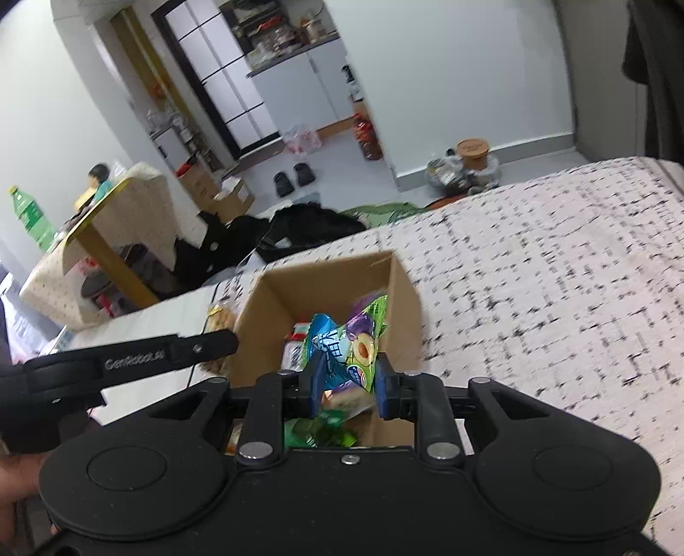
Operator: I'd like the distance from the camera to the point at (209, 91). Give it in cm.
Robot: About 248.3 centimeters from the camera.
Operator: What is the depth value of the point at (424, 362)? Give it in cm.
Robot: Close to 31.1 centimeters.
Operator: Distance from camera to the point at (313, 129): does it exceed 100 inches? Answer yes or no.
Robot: No.
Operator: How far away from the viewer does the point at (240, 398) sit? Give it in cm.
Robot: About 9.0 centimeters.
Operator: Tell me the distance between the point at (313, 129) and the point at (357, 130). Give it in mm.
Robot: Somewhere around 735 millimeters.
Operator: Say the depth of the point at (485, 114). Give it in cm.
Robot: The depth is 116.4 centimeters.
